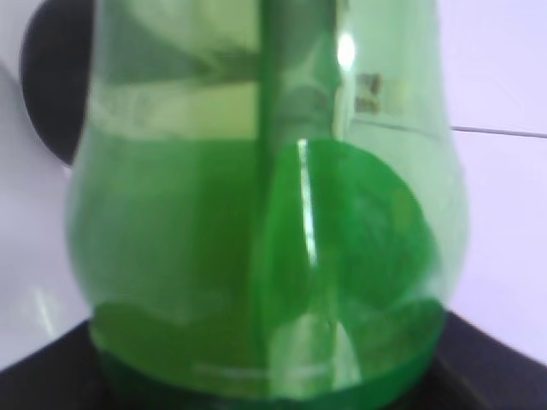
The distance between the camera and the spot at column 52, row 59 comes out to 15 centimetres.
The depth of the spot at column 530, row 78 is 30 centimetres.
The 3D distance between the spot at column 500, row 197 and the spot at column 517, row 27 comes to 12 centimetres.
